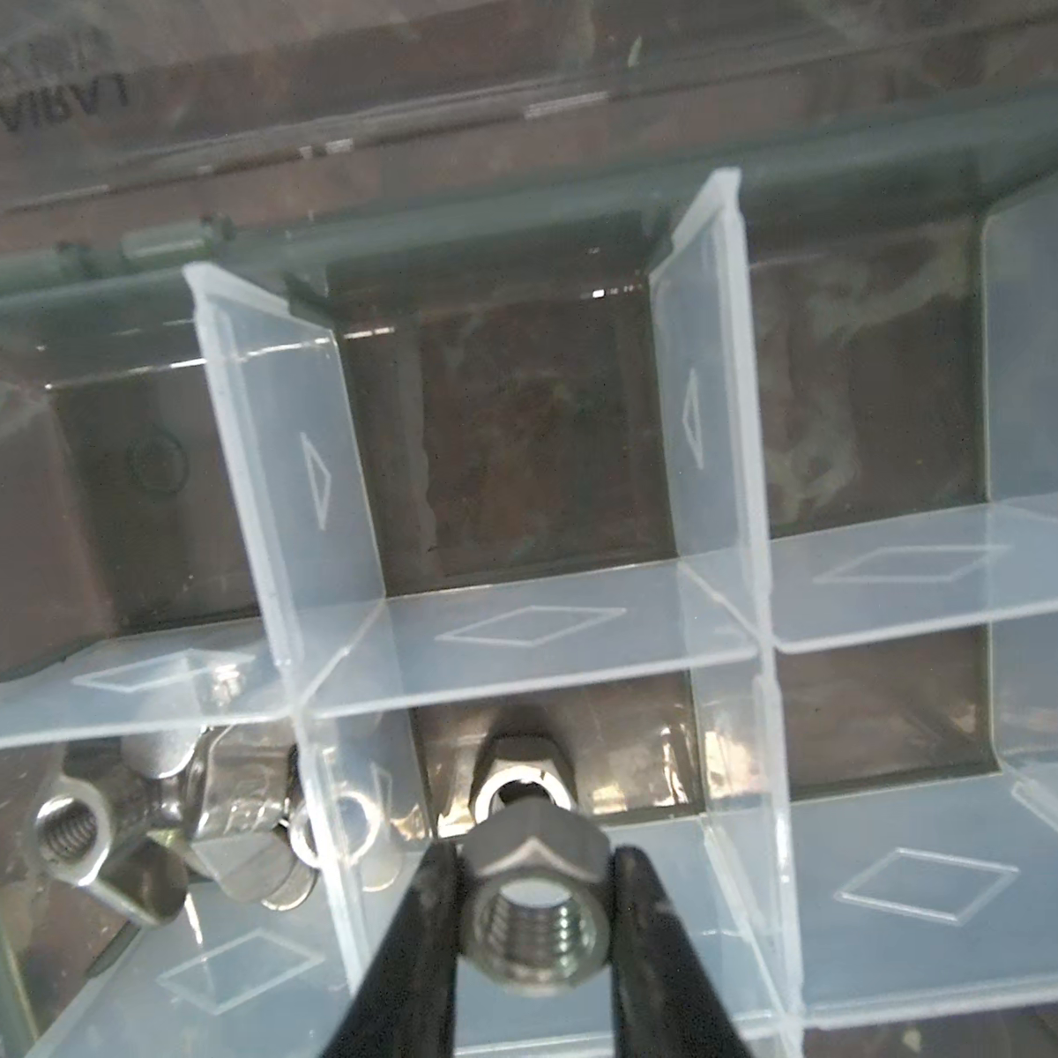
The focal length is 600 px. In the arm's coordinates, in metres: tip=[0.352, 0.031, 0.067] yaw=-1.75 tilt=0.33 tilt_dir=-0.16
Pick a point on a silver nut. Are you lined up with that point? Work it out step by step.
Silver nut: at (533, 926)
Spot straight below the gripper: (534, 870)
Gap right in the image ≈ 0.000 m
Gap up in the image ≈ -0.002 m
Image right, in the arm's axes = (cos(yaw), sin(yaw)) = (cos(-1.75), sin(-1.75)) = (-0.178, -0.984)
Image up, in the arm's axes = (-sin(yaw), cos(yaw)) = (0.984, -0.178)
Move = gap right · image right + gap up · image up = 0.000 · (-0.178, -0.984) + (-0.002) · (0.984, -0.178) = (-0.002, 0.000) m
New position = tip + move = (0.352, 0.031) + (-0.002, 0.000) = (0.350, 0.031) m
Distance to move = √((-0.002)² + 0.000²) = 0.002 m
Lined up (within 0.02 m)? 0.002 < 0.02, so yes
